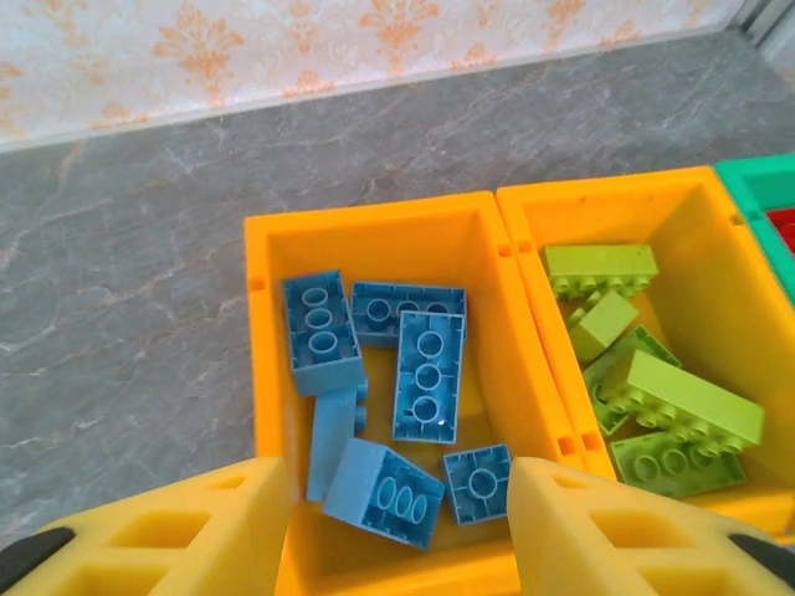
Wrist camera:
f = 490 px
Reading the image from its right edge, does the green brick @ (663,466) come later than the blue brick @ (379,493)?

No

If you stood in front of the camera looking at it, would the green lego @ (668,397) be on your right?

No

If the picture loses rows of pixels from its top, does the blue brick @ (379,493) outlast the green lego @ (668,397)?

Yes

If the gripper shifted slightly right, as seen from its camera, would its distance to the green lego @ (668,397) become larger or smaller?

Smaller

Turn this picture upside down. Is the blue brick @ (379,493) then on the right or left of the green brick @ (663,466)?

Right

